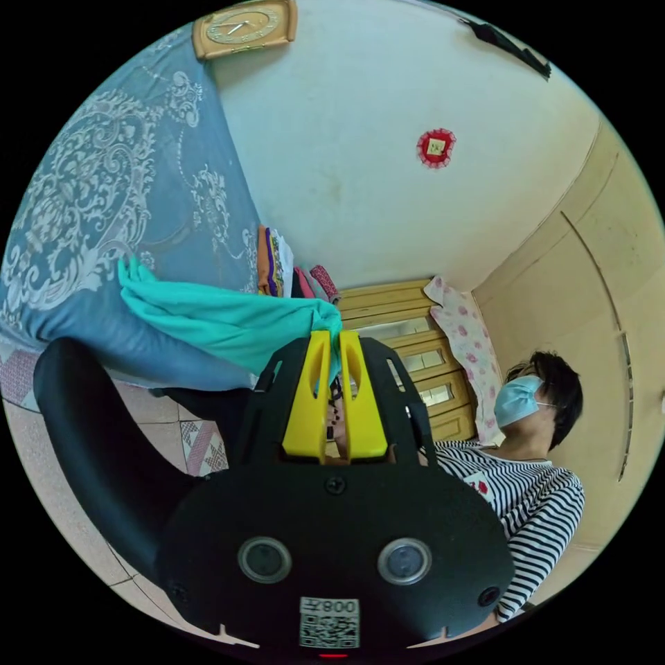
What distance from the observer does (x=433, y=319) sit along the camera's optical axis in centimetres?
197.5

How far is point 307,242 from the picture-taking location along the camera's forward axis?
138.7 centimetres

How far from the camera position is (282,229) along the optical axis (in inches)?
47.69

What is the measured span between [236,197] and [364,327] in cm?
156.6

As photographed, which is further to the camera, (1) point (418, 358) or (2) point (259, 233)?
(1) point (418, 358)

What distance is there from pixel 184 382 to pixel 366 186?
1.334 m

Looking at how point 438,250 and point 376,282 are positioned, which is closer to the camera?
point 438,250

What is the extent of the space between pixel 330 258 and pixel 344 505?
1737 millimetres

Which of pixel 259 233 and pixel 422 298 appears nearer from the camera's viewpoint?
pixel 259 233

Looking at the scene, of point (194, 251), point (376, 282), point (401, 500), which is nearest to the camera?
point (401, 500)

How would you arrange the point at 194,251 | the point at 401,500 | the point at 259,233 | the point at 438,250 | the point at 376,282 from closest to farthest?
the point at 401,500, the point at 194,251, the point at 259,233, the point at 438,250, the point at 376,282

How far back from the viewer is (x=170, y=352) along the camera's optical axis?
29.2cm

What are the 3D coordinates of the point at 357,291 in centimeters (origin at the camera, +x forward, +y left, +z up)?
(208.6, -24.8, 49.7)

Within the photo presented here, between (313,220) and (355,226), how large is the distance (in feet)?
1.047

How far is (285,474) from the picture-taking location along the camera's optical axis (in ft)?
0.159

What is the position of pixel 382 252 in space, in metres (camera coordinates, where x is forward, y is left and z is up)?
(1.647, -0.441, 0.768)

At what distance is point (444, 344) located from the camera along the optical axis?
74.80 inches

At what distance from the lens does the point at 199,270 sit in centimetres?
42.8

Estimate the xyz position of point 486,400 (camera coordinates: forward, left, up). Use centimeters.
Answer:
(153.5, -153.1, -64.3)

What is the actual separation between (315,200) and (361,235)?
1.646ft

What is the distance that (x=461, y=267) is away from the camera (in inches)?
81.05

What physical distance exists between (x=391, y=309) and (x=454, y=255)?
961 millimetres

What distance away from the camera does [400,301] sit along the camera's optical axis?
6.643 ft
